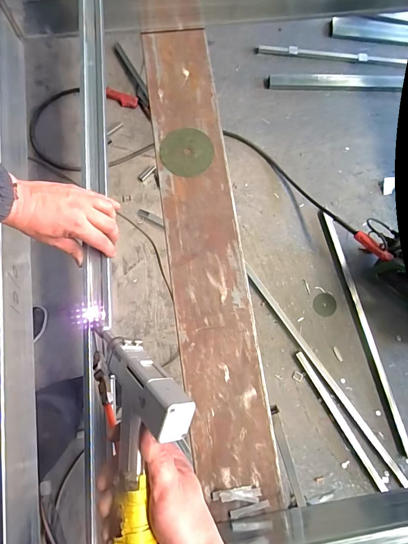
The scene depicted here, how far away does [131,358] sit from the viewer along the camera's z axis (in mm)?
357

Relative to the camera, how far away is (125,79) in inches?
56.45

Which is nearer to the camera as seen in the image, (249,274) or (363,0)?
(363,0)

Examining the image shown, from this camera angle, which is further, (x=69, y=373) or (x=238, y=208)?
(x=238, y=208)

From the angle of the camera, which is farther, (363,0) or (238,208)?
(238,208)

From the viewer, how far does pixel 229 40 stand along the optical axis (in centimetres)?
147.8

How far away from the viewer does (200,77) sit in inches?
27.37

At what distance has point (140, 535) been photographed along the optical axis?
29.7 centimetres

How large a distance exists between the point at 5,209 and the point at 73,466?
1113 mm

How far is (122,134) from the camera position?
1.369 metres

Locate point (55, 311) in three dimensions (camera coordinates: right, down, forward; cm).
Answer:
(-58.7, 15.6, 127.4)

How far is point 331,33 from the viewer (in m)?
1.499

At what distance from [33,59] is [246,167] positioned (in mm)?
1067

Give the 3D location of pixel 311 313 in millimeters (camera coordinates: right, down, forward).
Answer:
(436, 165, 1290)

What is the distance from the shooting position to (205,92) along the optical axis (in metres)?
0.686

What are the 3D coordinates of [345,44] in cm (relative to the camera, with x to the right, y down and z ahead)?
(66.8, -107.2, 149.5)

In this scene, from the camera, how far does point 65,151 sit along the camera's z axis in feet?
4.374

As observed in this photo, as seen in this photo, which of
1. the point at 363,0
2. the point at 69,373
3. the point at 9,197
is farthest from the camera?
the point at 69,373

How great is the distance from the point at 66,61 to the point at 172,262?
4.219 ft

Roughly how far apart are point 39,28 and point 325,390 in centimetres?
136.8

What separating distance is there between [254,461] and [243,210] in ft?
3.242

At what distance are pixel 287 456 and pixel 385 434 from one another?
2.480ft

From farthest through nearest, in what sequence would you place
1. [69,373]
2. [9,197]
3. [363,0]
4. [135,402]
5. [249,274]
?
[249,274] → [69,373] → [363,0] → [9,197] → [135,402]
